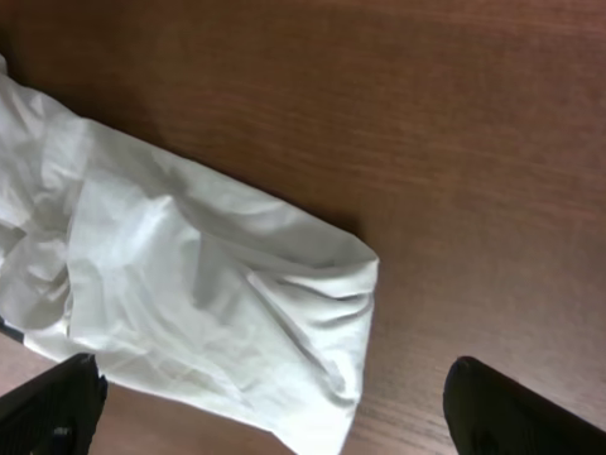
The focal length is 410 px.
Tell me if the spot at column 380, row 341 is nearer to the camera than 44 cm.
Yes
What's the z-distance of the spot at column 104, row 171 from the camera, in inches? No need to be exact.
Roughly 10 in from the viewpoint.
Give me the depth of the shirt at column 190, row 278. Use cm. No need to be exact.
I'd say 25 cm.
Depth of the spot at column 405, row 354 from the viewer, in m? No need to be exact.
It's about 0.27 m away.
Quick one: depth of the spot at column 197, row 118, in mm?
The depth is 274 mm.
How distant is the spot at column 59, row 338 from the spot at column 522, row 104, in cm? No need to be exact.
approx 32 cm
